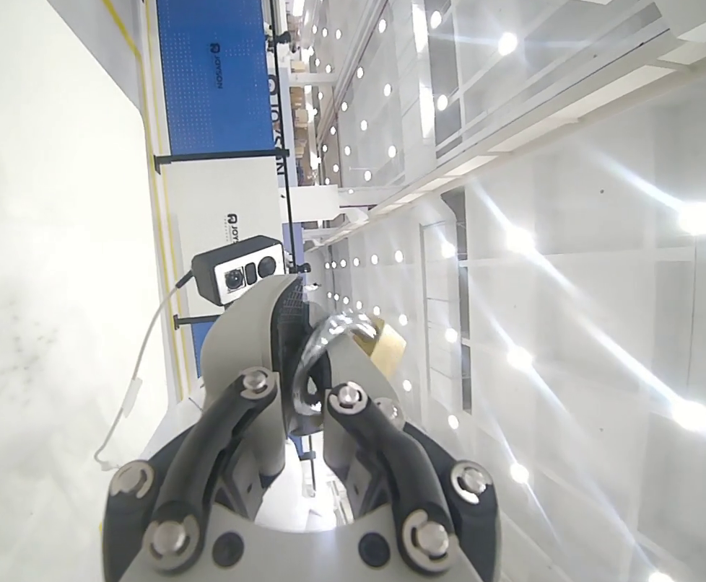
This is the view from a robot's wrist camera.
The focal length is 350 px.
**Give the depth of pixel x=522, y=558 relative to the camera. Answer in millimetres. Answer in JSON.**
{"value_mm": 6521}

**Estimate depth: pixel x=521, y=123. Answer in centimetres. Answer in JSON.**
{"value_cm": 599.2}

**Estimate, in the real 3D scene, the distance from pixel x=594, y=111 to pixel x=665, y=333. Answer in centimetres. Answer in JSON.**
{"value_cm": 349.1}

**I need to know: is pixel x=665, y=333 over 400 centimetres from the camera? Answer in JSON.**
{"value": true}

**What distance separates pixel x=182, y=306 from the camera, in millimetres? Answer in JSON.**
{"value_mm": 3112}

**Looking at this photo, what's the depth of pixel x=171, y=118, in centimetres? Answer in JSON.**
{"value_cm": 279.1}

